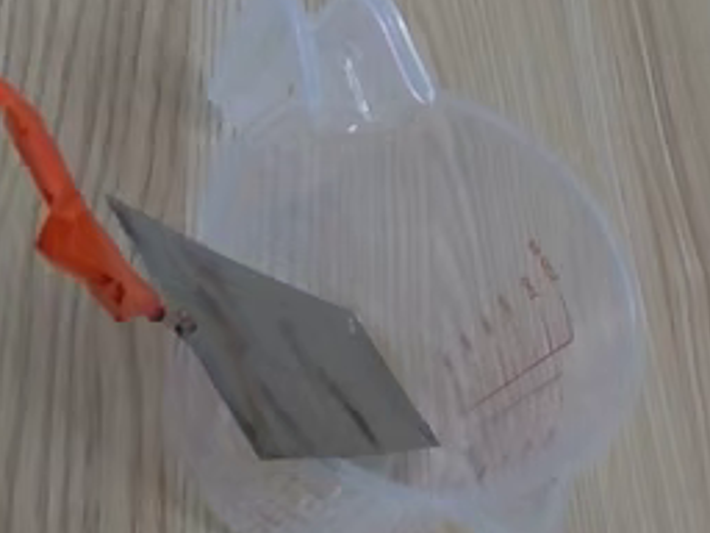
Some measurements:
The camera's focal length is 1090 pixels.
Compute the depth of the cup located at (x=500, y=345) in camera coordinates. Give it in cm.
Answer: approximately 26.6 cm
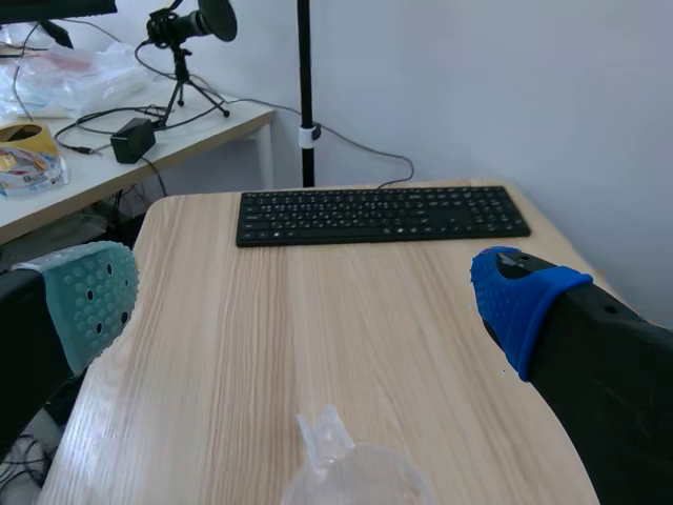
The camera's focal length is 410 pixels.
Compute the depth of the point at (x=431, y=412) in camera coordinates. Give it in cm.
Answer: approximately 37.3 cm
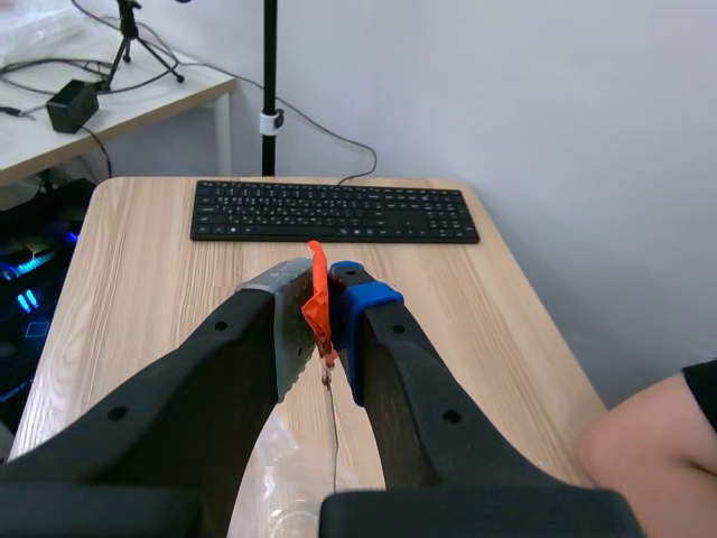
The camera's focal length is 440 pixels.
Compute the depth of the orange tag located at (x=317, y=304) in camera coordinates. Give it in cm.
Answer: approximately 11.2 cm
